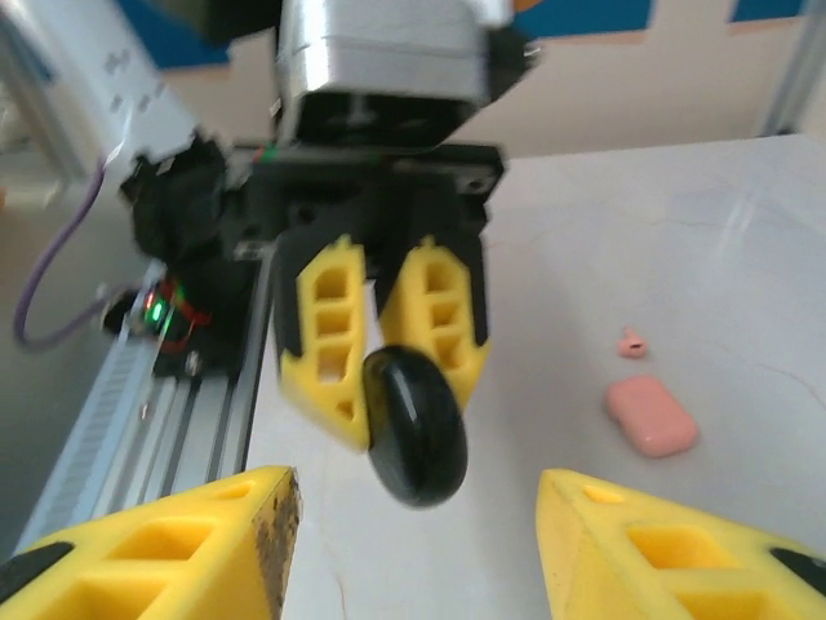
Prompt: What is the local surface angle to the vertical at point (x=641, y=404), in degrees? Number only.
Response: 89

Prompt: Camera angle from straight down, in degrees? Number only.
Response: 48

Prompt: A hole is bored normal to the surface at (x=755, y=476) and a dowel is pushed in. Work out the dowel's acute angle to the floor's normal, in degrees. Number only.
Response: 0

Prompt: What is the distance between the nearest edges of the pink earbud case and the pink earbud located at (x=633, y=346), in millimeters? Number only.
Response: 37

